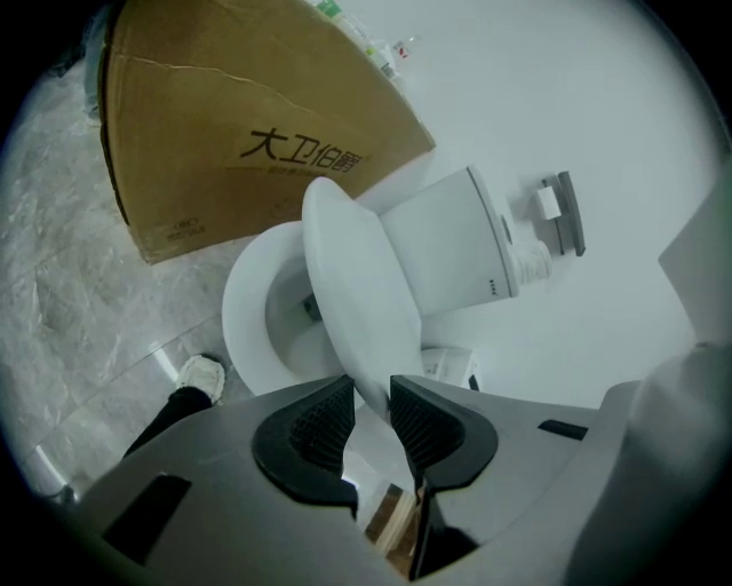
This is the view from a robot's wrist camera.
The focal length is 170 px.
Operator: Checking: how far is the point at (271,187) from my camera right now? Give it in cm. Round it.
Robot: 37 centimetres or so.
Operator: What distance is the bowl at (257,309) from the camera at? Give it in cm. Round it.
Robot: Somewhere near 20 centimetres.
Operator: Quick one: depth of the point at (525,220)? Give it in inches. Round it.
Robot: It's 19 inches away.
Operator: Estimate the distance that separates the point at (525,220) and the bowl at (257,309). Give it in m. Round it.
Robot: Best guess: 0.83 metres.
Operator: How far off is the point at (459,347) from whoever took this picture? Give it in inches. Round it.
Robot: Looks like 32 inches.
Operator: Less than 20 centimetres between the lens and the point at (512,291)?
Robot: nope
